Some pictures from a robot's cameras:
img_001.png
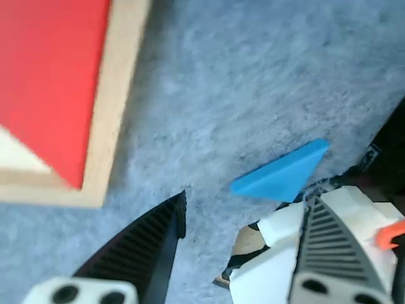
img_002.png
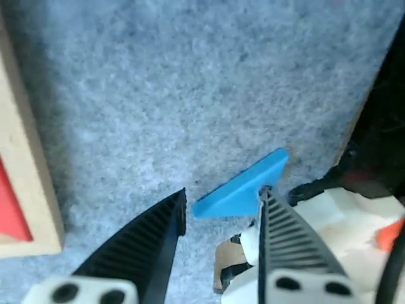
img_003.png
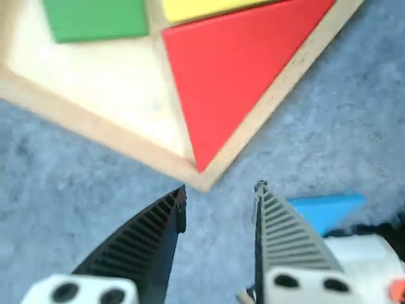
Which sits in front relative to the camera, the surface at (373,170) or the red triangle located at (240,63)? I'd say the red triangle located at (240,63).
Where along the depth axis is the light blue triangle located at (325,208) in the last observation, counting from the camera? 17.0 centimetres from the camera.
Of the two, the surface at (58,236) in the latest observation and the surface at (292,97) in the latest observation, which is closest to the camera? The nearer one is the surface at (292,97) in the latest observation.
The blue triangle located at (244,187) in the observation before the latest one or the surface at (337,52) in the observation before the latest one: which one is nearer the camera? the surface at (337,52) in the observation before the latest one
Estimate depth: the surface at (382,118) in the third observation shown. 14.5 centimetres from the camera.
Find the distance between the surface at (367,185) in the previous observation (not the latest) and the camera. The surface at (367,185) in the previous observation (not the latest) sits about 13.5 centimetres away.
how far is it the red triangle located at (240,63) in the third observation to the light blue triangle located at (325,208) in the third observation About 10.4 centimetres, straight-line.
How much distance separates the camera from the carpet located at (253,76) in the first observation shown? It's 10.4 centimetres away.
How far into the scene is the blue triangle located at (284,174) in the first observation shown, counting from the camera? Roughly 13.3 centimetres.
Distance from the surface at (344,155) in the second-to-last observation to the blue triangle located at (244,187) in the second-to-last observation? Around 4.6 centimetres.
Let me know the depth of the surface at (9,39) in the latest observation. 11.4 centimetres from the camera.
